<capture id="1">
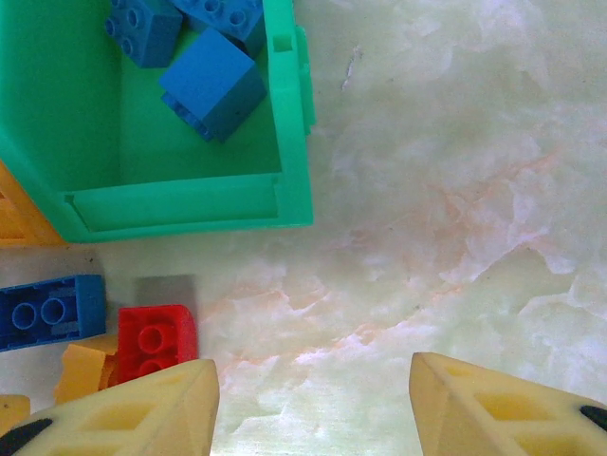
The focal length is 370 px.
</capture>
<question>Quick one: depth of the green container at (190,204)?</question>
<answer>0.164 m</answer>
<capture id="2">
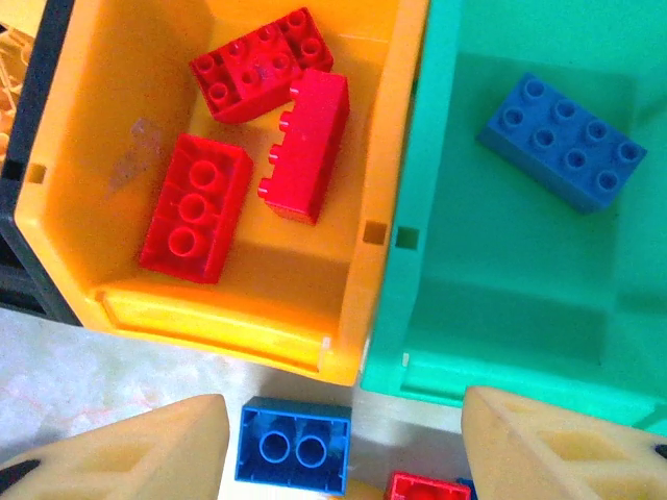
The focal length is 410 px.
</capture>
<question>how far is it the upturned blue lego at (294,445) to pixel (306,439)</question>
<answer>0.009 m</answer>
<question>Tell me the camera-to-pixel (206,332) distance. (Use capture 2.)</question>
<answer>0.165 m</answer>
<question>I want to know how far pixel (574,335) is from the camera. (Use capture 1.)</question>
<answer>0.177 m</answer>
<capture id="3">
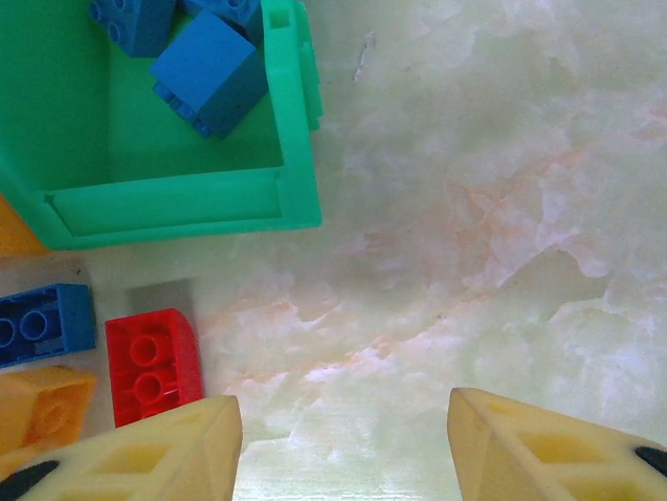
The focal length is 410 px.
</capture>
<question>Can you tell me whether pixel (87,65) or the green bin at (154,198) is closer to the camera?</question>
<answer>the green bin at (154,198)</answer>
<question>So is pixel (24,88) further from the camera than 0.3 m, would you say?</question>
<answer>no</answer>
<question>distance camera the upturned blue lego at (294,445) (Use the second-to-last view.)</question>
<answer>0.179 m</answer>
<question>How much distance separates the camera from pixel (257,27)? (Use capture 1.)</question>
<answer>0.193 m</answer>
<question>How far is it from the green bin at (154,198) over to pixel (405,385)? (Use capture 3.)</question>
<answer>0.134 m</answer>
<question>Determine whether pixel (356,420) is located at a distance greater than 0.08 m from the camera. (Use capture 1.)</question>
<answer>yes</answer>
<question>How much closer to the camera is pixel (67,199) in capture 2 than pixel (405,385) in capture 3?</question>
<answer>0.045 m</answer>
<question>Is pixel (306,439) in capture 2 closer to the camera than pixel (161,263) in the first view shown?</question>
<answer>yes</answer>
